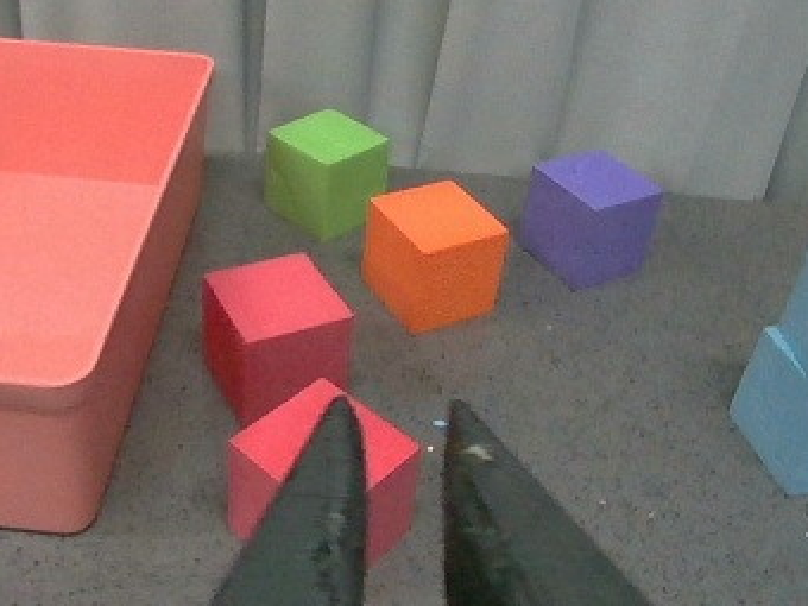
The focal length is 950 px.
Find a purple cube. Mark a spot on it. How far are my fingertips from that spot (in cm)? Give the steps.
Where the fingertips would meet: at (383, 458), depth ≈ 10.2 cm
Purple cube: at (590, 207), depth ≈ 57.7 cm
Ahead = object depth - fingertip depth = 57.7 - 10.2 = 47.5 cm
Right of the fingertips ≈ 16.8 cm
Down from the fingertips ≈ -5.2 cm
Straight-line distance = sqrt(ahead^2 + right^2 + down^2) = sqrt(47.5^2 + 16.8^2 + (-5.2)^2) = 50.7 cm
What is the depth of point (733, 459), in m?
0.491
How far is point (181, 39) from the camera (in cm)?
68.9
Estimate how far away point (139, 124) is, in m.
0.655
